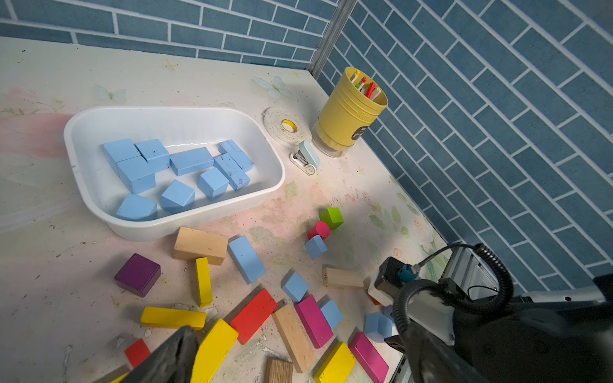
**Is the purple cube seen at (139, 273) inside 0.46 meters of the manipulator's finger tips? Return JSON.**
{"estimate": true}

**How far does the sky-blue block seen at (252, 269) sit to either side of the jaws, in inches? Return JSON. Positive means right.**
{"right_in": -2.6}

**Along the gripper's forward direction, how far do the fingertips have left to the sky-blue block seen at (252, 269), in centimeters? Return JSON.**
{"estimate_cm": 16.5}

